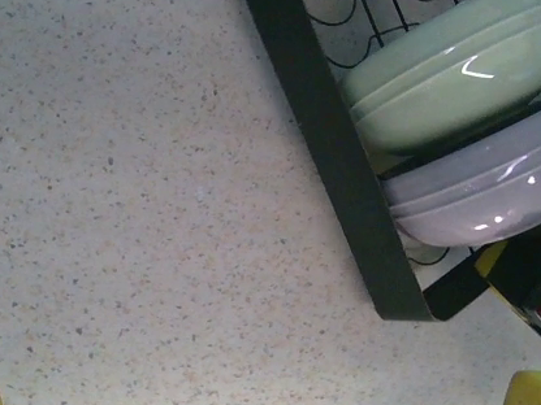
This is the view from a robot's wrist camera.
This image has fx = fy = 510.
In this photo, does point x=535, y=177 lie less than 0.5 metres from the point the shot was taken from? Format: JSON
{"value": true}
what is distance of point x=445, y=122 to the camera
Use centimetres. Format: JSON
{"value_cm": 32.0}
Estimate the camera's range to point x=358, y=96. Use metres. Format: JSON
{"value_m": 0.337}
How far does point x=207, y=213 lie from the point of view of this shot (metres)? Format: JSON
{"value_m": 0.345}
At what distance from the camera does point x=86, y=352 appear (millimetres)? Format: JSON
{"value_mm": 286}
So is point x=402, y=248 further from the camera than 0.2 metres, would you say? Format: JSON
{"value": true}
